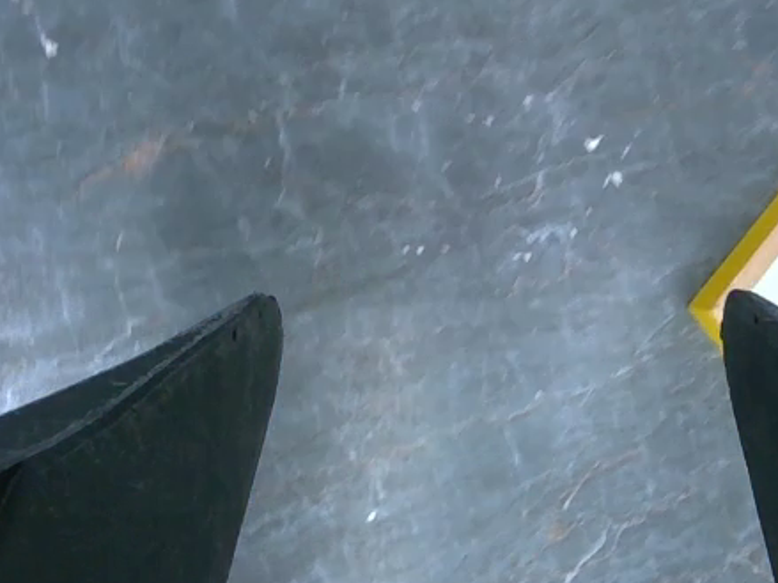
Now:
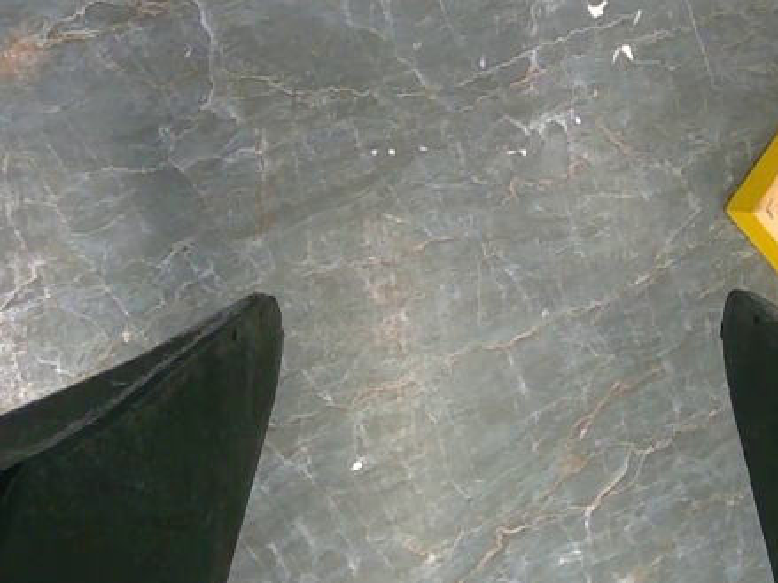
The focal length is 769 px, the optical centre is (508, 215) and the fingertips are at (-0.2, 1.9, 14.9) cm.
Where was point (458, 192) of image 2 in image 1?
[472, 286]
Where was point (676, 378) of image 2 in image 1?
[650, 461]
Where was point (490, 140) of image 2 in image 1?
[500, 245]
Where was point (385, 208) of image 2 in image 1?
[411, 295]
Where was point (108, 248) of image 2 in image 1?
[189, 313]
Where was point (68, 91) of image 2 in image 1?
[173, 187]
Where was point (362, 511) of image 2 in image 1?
[372, 559]
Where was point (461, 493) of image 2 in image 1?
[458, 550]
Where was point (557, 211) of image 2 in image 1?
[553, 308]
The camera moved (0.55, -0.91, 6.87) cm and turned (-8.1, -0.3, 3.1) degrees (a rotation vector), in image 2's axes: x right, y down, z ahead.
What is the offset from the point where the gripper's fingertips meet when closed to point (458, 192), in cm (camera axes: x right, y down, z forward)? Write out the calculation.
In image 1: (472, 286)
Lens distortion: small
With the camera's turn undone = (472, 286) rotated by (8.1, 0.3, -3.1) degrees = (477, 179)
Parallax in x = 477 − 458 = 19 px
Pixels from centre = 477 − 508 = -31 px
Depth = (focal length × move right − pixels from centre × move ahead) / parallax = (769 × 0.55 − (-31) × 6.87) / 19 = (422.95 − (-212.97)) / 19 = 635.92 / 19 = 33.5 cm
Right of the camera = (x − centre x) × depth / focal length = (458 − 508) × 33.5 / 769 = -2.2 cm
Down from the camera = (y − centre y) × depth / focal length = (192 − 215) × 33.5 / 769 = -1.0 cm
Offset = (right, down, depth) − fingertips = (-2.2, -1.0, 33.5) − (-0.2, 1.9, 14.9) = (-2.0, -2.9, 18.6) cm
Between the fingers? no
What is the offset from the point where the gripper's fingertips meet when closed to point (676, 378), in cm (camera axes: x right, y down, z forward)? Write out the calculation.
In image 1: (650, 461)
Lens distortion: small
With the camera's turn undone = (650, 461) rotated by (8.1, 0.3, -3.1) degrees = (659, 338)
Parallax in y = 338 − 378 = -40 px
Pixels from centre = 338 − 215 = 123 px
Depth = (focal length × move down − pixels from centre × move ahead) / parallax = (769 × (-0.91) − 123 × 6.87) / (-40) = (-699.79 − 845.01) / (-40) = -1544.8 / (-40) = 38.6 cm
Right of the camera = (x − centre x) × depth / focal length = (676 − 508) × 38.6 / 769 = 8.4 cm
Down from the camera = (y − centre y) × depth / focal length = (378 − 215) × 38.6 / 769 = 8.2 cm
Offset = (right, down, depth) − fingertips = (8.4, 8.2, 38.6) − (-0.2, 1.9, 14.9) = (8.6, 6.3, 23.7) cm
Between the fingers? no
